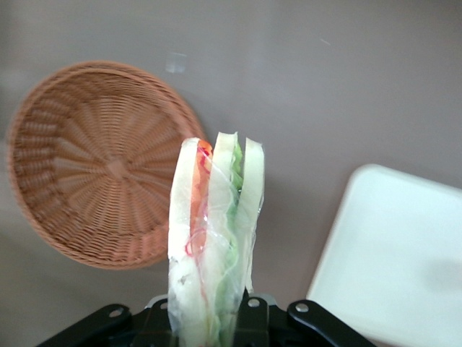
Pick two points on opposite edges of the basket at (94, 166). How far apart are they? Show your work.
Real size ≈ 28.7 cm
Edges: (67, 255), (129, 66)
Apparent size = sqrt((129 - 67)^2 + (255 - 66)^2) = 199 px
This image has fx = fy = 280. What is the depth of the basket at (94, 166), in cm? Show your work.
Distance from the camera = focal length * real size / apparent size = 280 * 28.7 / 199 = 40.4 cm
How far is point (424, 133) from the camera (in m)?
0.411
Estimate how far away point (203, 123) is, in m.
0.427
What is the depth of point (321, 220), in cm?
44.0
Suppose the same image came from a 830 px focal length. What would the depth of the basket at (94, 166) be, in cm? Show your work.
Distance from the camera = focal length * real size / apparent size = 830 * 28.7 / 199 = 119.7 cm
